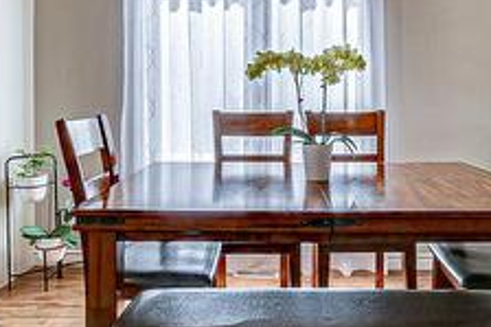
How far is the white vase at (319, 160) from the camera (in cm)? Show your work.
Edge pixels: (317, 143), (317, 183)
Real size ≈ 13.4 cm
Apparent size = 183 − 143 = 40 px
Focal length ≈ 620 px
Distance from the camera = focal length × real size / apparent size = 620 × 13.4 / 40 = 207.7 cm
